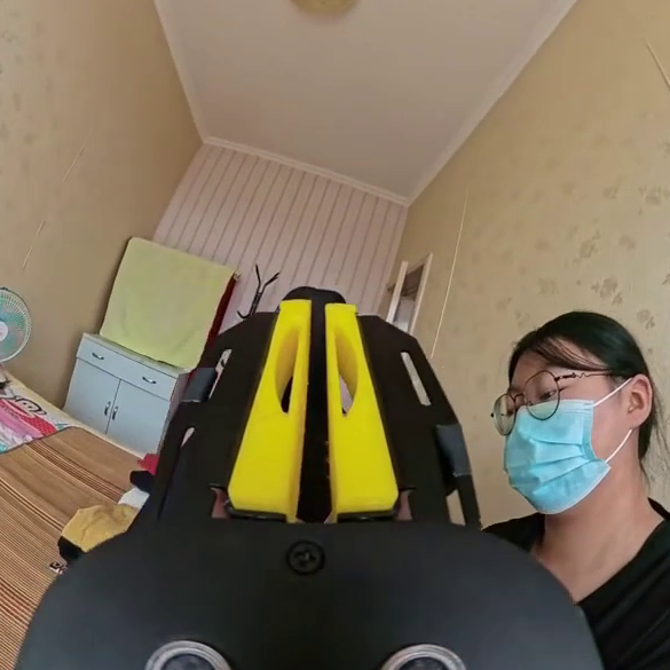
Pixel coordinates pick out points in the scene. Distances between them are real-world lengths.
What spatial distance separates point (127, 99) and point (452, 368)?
2792mm

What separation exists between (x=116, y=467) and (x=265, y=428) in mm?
1481

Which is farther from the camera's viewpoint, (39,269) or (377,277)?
(377,277)

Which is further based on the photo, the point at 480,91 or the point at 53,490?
the point at 480,91

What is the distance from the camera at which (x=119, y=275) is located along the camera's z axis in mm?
2318

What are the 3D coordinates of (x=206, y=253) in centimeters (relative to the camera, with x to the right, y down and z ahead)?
(-120.2, -75.1, 282.5)

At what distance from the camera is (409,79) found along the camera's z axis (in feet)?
5.950

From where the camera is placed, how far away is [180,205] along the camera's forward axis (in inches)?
110.90

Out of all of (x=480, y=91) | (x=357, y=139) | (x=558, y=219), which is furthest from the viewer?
(x=357, y=139)

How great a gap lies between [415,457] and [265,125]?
331.2 cm

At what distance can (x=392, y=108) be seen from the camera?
2124 millimetres

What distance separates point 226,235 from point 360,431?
3.136m

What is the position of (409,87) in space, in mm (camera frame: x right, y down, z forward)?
(566, -1774, 1890)

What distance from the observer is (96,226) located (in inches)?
74.82

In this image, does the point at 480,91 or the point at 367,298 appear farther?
the point at 367,298

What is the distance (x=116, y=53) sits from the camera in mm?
1283

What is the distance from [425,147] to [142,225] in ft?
8.608

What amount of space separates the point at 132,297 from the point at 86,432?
1445 millimetres

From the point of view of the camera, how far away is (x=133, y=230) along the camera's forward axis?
7.856 ft

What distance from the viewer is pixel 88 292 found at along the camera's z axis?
205.8 cm

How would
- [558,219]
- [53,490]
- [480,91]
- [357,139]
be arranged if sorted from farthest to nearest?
[357,139] > [480,91] > [558,219] > [53,490]

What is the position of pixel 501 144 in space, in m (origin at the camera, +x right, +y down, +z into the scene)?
(1.041, -1.140, 1.629)

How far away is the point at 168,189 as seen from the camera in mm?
2696
